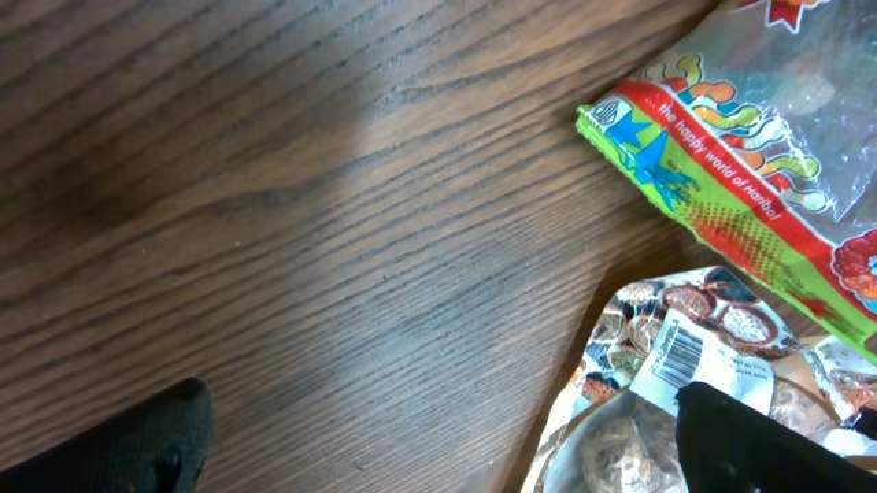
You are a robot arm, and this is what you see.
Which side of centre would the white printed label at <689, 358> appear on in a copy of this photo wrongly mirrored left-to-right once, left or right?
left
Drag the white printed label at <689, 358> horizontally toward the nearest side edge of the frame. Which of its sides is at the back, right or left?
left
